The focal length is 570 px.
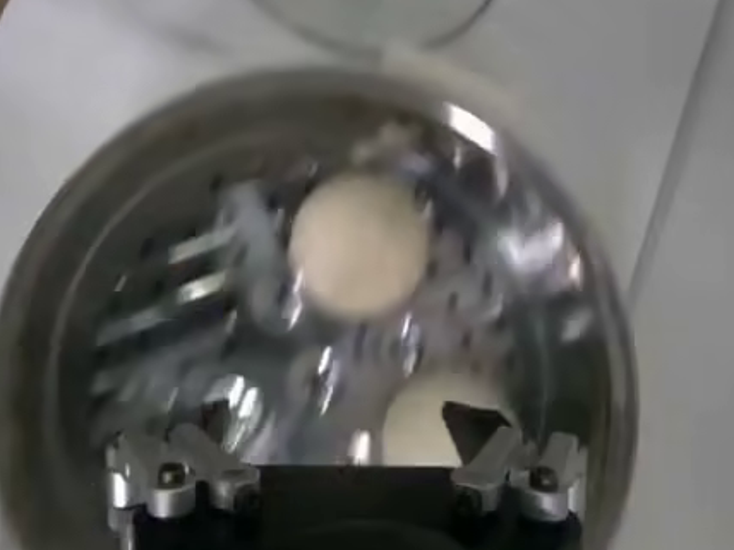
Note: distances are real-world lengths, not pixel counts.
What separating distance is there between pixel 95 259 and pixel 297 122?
0.13 m

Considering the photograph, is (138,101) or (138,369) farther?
(138,101)

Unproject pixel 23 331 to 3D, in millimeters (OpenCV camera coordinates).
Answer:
(-153, 25, 237)

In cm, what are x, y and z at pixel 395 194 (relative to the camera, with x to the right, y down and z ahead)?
(1.5, -4.5, 32.3)

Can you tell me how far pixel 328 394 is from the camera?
32.3cm

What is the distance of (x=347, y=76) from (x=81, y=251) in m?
0.16

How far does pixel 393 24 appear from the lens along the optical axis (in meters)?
0.53

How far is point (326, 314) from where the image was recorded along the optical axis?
326mm

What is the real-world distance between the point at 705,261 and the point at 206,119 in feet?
1.65

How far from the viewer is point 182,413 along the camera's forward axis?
298 mm

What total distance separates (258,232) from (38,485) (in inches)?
6.58

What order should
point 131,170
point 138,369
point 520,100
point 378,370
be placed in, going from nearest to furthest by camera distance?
1. point 131,170
2. point 138,369
3. point 378,370
4. point 520,100

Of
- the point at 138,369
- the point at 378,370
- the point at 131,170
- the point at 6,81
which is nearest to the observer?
the point at 131,170

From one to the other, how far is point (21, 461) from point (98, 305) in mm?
86

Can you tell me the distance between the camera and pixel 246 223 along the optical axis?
319 mm

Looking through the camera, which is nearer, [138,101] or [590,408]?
[590,408]

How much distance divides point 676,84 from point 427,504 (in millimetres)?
606

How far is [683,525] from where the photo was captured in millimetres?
526

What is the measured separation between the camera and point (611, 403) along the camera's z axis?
0.29 metres

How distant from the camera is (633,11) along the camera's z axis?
612mm

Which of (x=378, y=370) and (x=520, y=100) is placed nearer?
(x=378, y=370)

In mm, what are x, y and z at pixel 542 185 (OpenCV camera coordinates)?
(86, -44, 290)

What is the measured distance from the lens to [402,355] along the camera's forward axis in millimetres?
335
